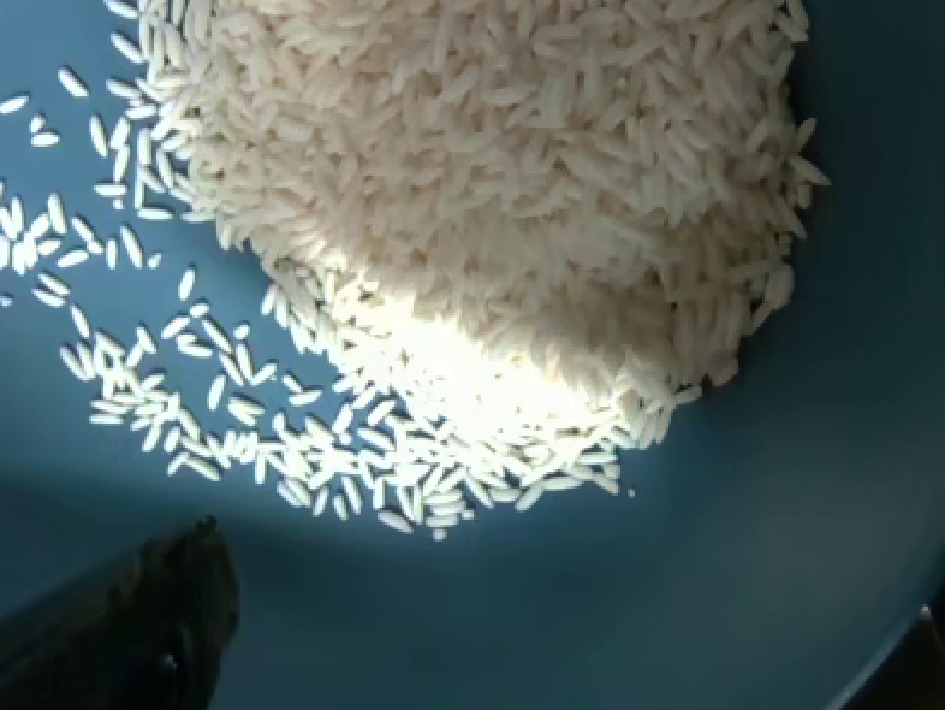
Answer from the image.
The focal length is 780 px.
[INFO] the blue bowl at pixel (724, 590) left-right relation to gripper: right
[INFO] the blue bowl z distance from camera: 10cm
